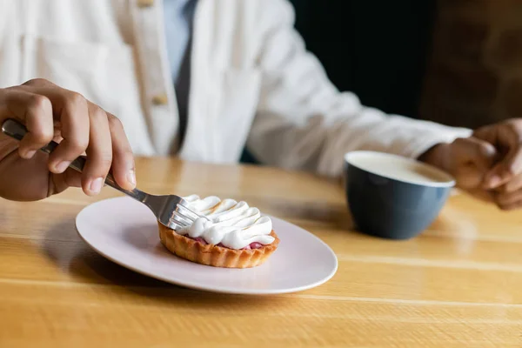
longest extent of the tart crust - 0.07 meters
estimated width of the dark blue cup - 0.09 meters
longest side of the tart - 0.08 meters
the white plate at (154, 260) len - 0.18 meters
